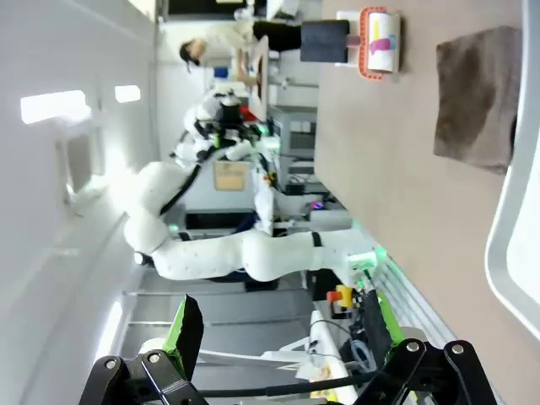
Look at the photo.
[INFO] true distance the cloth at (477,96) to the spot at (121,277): 3.8 meters
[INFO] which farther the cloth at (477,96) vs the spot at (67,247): the spot at (67,247)
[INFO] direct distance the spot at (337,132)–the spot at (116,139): 3.4 meters
